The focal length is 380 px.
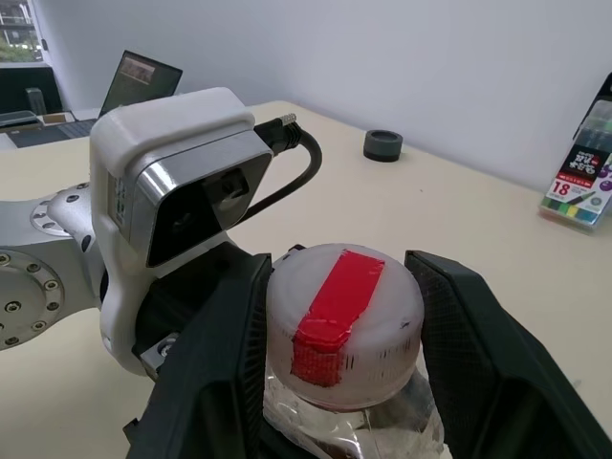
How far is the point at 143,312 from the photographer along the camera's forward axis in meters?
0.15

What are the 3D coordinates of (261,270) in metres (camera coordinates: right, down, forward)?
(-0.009, 0.009, 0.087)

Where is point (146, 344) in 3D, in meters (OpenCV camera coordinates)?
(-0.062, 0.046, 0.148)

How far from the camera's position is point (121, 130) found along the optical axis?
10.0 cm

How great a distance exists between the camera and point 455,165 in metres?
0.66

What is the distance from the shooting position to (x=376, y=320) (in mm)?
81

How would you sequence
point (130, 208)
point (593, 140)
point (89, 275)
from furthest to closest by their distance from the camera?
1. point (593, 140)
2. point (89, 275)
3. point (130, 208)

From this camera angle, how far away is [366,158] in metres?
0.66

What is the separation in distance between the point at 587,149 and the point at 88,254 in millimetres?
581

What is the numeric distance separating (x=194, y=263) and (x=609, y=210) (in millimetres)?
618

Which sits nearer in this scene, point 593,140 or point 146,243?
point 146,243

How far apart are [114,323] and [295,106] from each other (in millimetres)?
828

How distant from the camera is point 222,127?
0.378ft

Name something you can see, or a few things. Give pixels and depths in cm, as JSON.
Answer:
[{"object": "cap", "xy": [341, 321], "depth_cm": 8.0}]

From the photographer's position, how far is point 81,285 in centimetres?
18.7

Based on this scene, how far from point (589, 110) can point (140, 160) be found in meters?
0.61

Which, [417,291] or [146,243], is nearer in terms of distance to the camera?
[417,291]

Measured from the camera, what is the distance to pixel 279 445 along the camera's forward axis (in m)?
0.12
